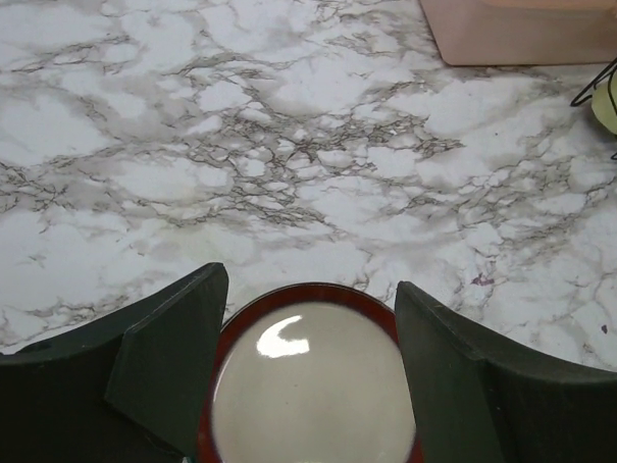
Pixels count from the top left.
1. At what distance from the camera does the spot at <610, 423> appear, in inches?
1.8 in.
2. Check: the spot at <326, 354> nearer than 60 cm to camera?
Yep.
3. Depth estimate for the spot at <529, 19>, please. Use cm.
45.3 cm.
